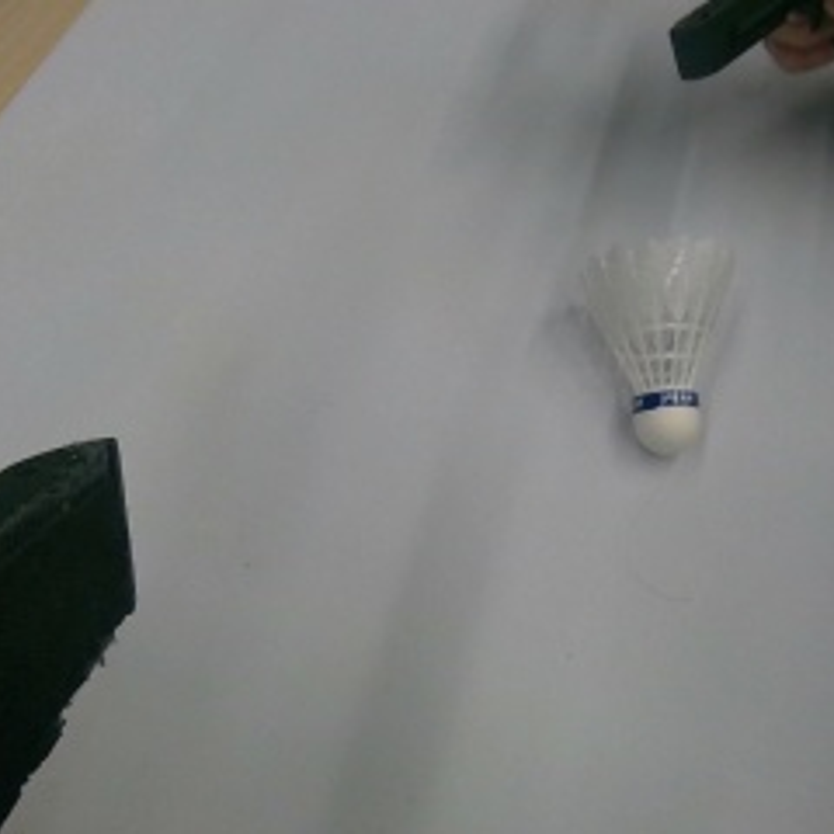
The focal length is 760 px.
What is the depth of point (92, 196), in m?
0.406
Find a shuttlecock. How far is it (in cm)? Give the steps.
Location: (658, 342)
Edge pixels: (658, 241), (658, 456)
Span in pixels = 456 - 241 = 215 px
True span: about 8.3 cm
Depth = focal length * true span / span in pixels = 760 * 8.3 / 215 = 29.3 cm
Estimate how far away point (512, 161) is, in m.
0.389
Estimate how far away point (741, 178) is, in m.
0.372
